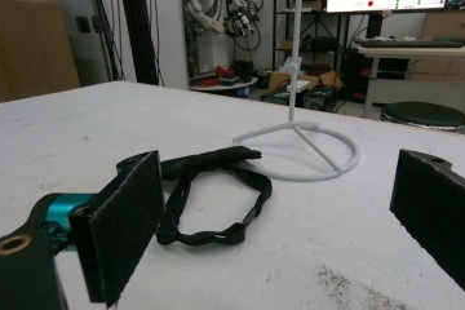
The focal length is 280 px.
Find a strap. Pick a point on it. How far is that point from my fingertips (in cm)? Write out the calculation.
Where the fingertips would meet: pixel (269, 171), depth: about 11.2 cm
Strap: pixel (182, 168), depth: about 24.2 cm
Ahead = object depth - fingertip depth = 24.2 - 11.2 = 13.0 cm
Right of the fingertips: about -6.5 cm
Down from the fingertips: about 0.5 cm
Total distance = sqrt(ahead^2 + right^2 + down^2) = sqrt(13.0^2 + (-6.5)^2 + 0.5^2) = 14.5 cm
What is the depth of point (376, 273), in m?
0.160
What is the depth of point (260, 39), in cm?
336.5
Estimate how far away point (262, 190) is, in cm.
22.1
